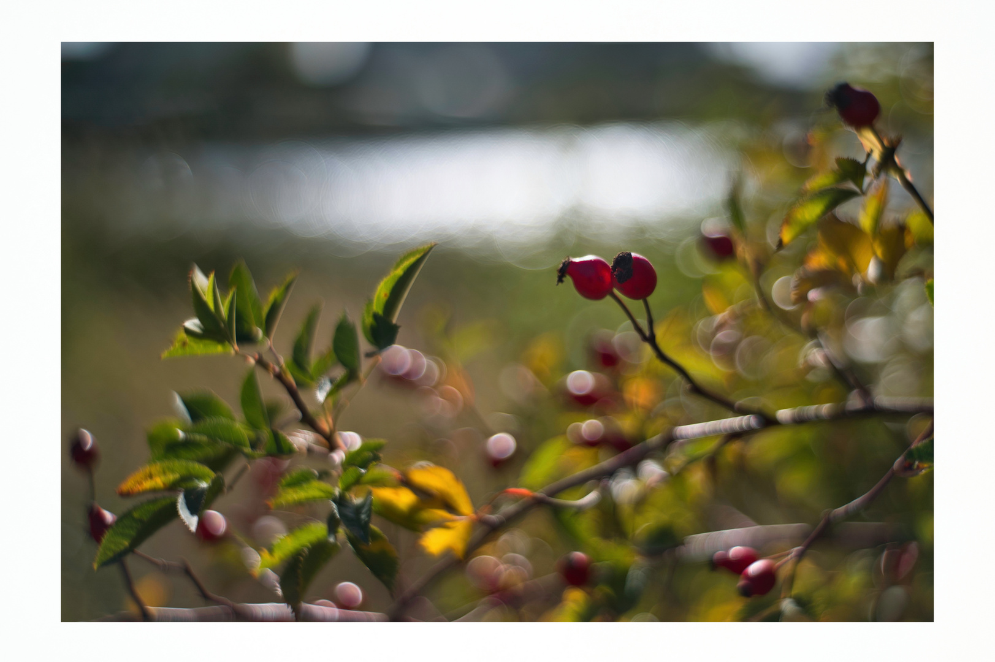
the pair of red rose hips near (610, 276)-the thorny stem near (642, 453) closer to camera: The pair of red rose hips
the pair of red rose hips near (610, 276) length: 31 mm
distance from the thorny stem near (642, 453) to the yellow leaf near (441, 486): 86 mm
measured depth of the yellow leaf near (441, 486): 239 mm
